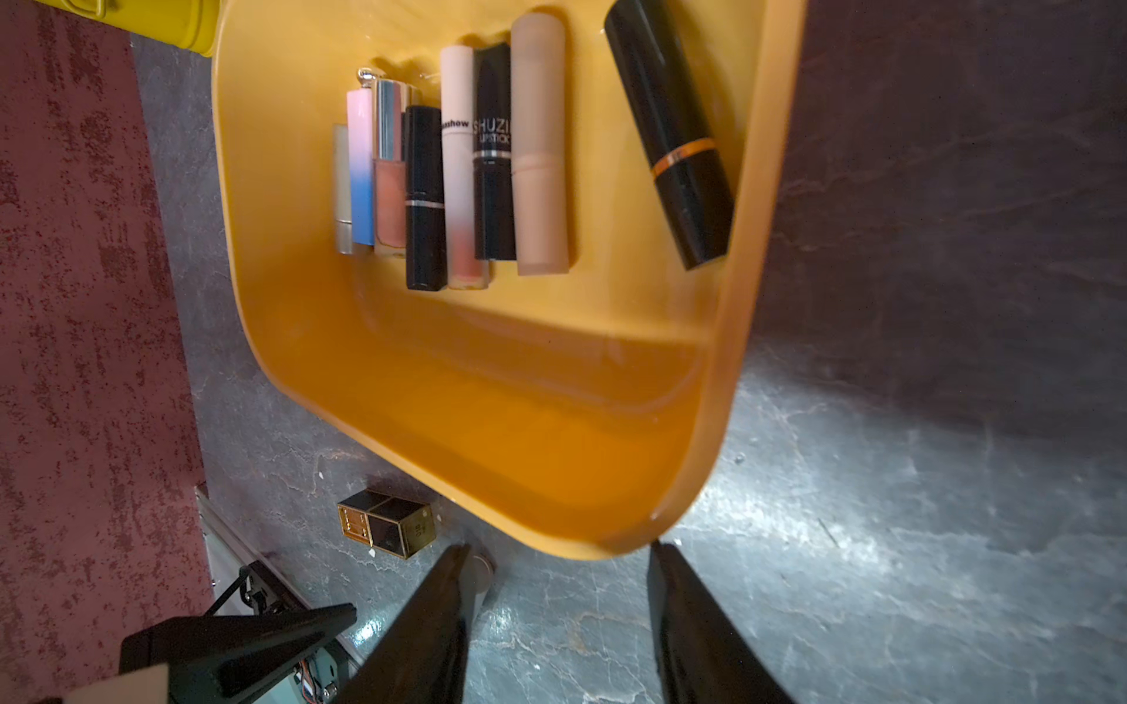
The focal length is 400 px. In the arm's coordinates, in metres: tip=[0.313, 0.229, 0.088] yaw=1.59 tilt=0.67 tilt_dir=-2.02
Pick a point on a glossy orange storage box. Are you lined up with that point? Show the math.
Glossy orange storage box: at (550, 476)
Spot straight below the gripper: (581, 545)
Error right in the image ≈ -0.026 m
Error up in the image ≈ 0.000 m
Image right, in the arm's axes = (cos(yaw), sin(yaw)) = (cos(1.59), sin(1.59)) = (-0.019, 1.000)
Image up, in the arm's axes = (-sin(yaw), cos(yaw)) = (-1.000, -0.019)
Move = error right · image right + error up · image up = -0.026 · (-0.019, 1.000) + 0.000 · (-1.000, -0.019) = (0.000, -0.026) m
New position = tip + move = (0.313, 0.229) + (0.000, -0.026) = (0.313, 0.203) m
Distance to move = √(0.000² + (-0.026)²) = 0.026 m
Lined up (within 0.02 m)? 0.026 ≥ 0.02, so no
